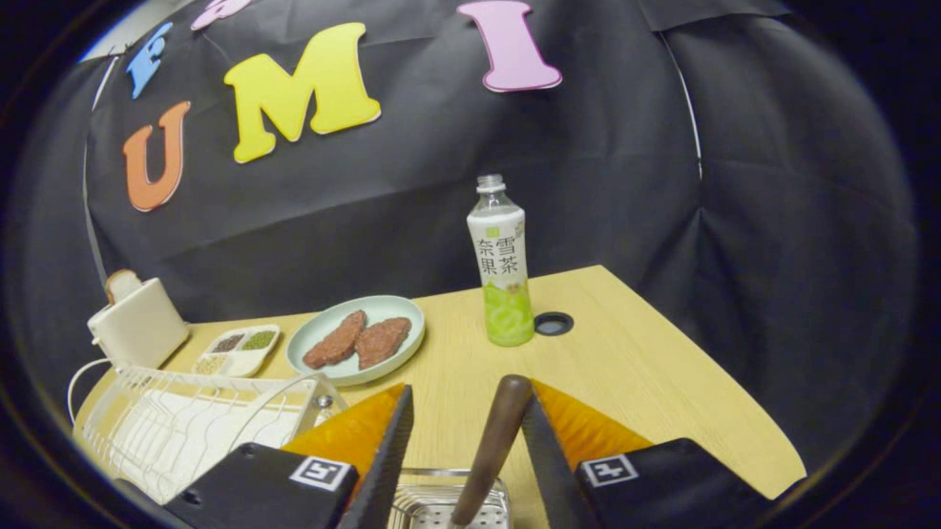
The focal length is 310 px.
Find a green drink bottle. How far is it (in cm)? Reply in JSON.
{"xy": [500, 264], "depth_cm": 30.6}
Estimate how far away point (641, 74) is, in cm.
47.9
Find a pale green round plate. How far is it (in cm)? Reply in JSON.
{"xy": [401, 309], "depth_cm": 46.0}
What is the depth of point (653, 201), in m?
0.601
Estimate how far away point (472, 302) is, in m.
0.474
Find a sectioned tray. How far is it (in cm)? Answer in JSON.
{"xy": [236, 349], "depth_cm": 38.2}
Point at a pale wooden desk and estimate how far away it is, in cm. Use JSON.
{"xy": [659, 384], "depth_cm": 22.9}
